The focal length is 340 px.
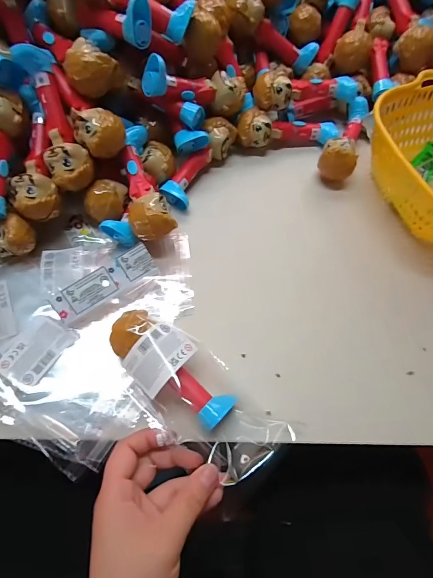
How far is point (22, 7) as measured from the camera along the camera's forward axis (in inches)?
13.63

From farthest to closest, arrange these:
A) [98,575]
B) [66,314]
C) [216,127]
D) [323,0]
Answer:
[323,0] > [216,127] > [66,314] > [98,575]

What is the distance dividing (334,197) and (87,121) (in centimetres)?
28.9

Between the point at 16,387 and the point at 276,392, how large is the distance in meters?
0.229

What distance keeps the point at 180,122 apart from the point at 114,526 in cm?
37.8

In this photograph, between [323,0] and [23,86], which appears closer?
[23,86]

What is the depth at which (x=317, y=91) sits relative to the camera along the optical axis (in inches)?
16.46

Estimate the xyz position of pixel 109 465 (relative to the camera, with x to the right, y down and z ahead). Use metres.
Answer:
(-0.081, 0.133, 0.255)

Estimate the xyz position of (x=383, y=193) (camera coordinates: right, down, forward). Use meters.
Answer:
(0.199, -0.114, 0.404)

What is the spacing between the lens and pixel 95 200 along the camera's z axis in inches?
13.78

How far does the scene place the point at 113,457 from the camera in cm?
25.9

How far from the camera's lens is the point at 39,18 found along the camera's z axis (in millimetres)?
357

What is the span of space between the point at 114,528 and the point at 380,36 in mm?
607

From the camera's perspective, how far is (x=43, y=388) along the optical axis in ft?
0.974

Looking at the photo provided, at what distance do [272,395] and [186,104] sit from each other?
12.38 inches

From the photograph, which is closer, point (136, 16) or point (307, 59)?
point (136, 16)

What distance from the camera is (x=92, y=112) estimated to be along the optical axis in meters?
0.324

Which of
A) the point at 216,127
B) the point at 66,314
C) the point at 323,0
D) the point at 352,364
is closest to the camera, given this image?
the point at 66,314

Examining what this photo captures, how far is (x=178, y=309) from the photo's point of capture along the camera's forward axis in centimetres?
33.7

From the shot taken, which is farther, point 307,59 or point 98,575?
point 307,59

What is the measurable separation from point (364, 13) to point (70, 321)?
0.509 meters

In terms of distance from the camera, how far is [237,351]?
324 millimetres

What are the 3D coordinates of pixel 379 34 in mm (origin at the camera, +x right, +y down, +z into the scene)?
(214, -332, 443)
